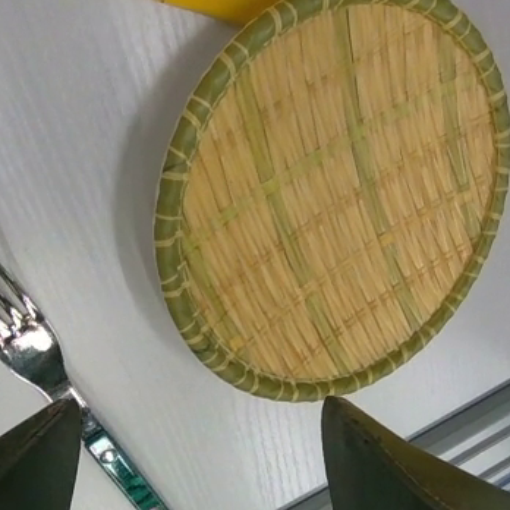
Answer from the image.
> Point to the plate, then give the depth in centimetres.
(334, 192), 25.2 centimetres
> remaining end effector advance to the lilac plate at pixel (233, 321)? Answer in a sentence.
No lilac plate in view, so I can't say.
